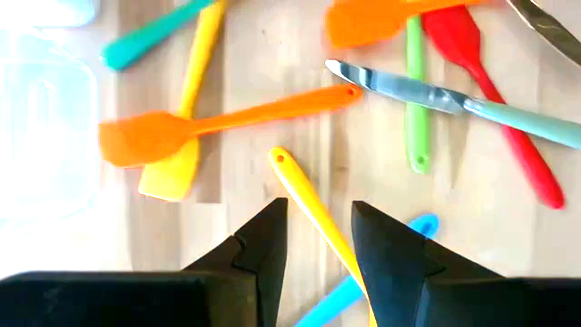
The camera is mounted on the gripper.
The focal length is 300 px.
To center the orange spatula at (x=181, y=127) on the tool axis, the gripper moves 3.8 inches to the left and 0.2 inches up.
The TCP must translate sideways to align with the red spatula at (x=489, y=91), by 6.0 inches to the right.
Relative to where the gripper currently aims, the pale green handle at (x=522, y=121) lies 6.8 inches to the right and 0.4 inches up.
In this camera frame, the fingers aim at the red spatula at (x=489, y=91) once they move up.
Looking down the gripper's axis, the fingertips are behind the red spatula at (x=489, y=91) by 5.9 inches.
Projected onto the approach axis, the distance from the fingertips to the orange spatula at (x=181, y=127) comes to 5.0 inches.
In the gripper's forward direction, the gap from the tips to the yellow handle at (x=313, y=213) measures 4.2 inches.
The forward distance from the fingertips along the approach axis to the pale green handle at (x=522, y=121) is 5.2 inches.
